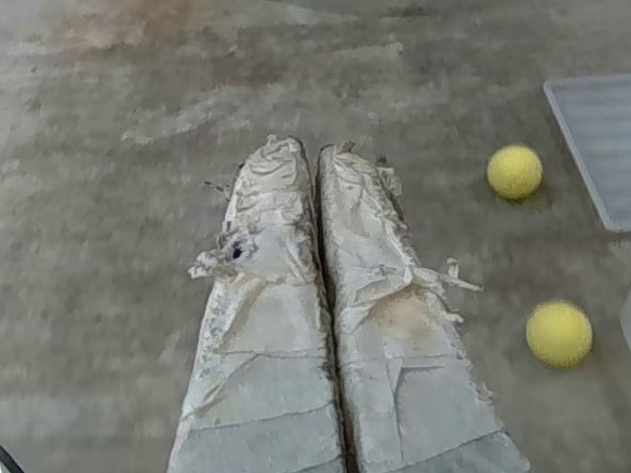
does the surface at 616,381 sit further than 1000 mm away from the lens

No.

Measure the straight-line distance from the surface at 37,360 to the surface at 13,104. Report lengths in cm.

It's about 43.1 cm.

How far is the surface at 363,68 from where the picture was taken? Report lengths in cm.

About 103.7 cm.

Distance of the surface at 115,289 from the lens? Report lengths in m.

It's roughly 0.827 m from the lens.

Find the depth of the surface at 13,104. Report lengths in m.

Approximately 1.003 m.

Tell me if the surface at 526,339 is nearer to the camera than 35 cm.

No.

